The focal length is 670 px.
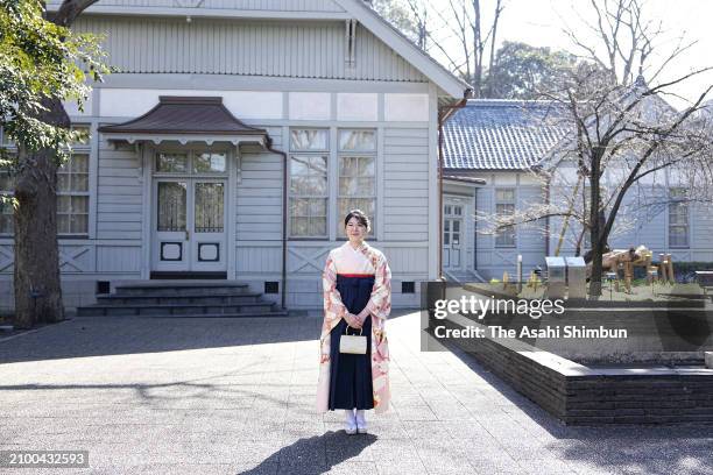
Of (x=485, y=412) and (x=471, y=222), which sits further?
(x=471, y=222)

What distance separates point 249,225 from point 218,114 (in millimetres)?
2559

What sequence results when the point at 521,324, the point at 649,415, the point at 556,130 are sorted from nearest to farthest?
the point at 649,415 < the point at 521,324 < the point at 556,130

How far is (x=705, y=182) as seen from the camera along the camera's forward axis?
41.1 ft

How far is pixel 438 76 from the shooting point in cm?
1500

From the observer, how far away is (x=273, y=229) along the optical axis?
15.2 metres

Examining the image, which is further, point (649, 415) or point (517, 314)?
point (517, 314)

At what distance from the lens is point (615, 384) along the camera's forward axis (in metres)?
5.68

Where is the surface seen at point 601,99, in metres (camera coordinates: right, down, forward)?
(4.80, -2.70, 13.05)

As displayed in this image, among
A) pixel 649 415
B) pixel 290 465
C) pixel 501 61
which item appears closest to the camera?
pixel 290 465

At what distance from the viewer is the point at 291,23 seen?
50.2ft

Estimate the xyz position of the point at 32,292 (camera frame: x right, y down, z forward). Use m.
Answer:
(-5.94, 1.01, 12.23)

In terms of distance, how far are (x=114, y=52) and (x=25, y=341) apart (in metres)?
7.45

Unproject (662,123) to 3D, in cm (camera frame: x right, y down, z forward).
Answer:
(590, -219, 1288)

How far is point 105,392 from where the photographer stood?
270 inches

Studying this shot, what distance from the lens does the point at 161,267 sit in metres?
15.2

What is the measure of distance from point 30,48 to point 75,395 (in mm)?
4305

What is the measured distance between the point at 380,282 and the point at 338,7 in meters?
11.0

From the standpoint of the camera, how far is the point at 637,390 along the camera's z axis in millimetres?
5695

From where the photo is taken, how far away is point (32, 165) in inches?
472

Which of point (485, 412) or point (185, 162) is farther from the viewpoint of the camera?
point (185, 162)

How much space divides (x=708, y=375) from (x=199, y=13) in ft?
41.6

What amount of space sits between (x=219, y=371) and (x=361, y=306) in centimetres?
330
